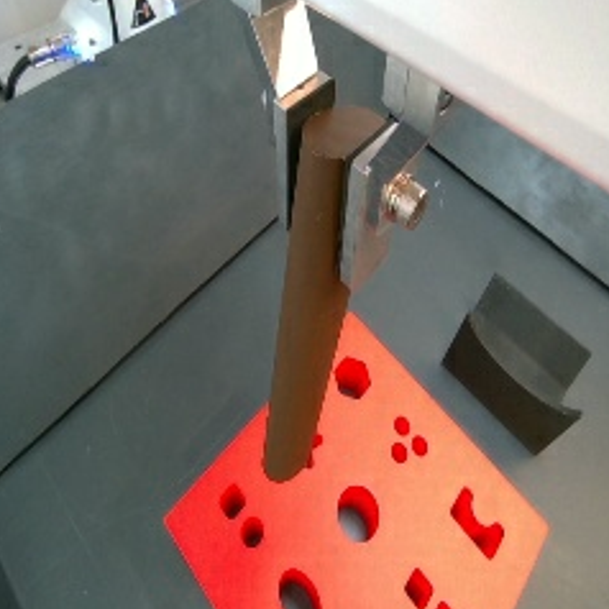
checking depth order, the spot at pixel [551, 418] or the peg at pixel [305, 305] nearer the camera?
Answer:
peg at pixel [305, 305]
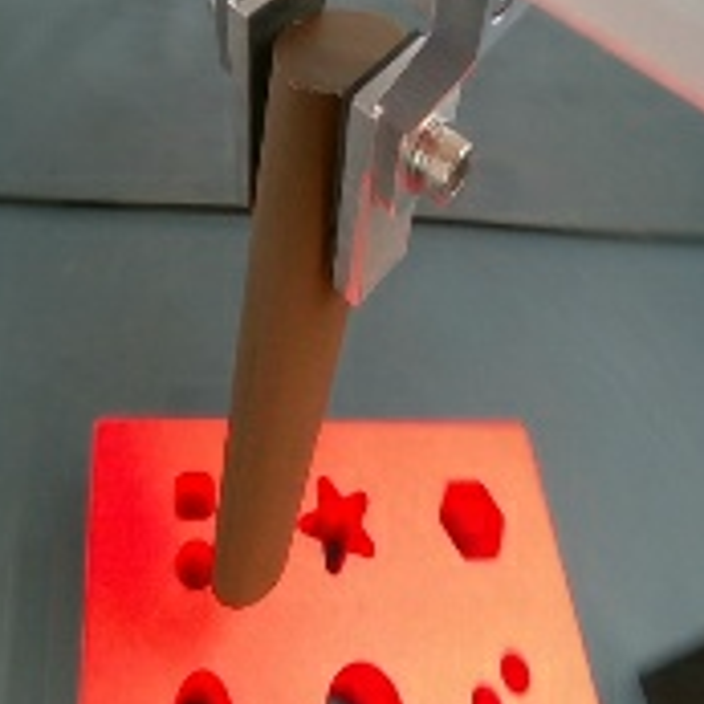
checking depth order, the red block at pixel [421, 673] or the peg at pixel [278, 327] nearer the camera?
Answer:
peg
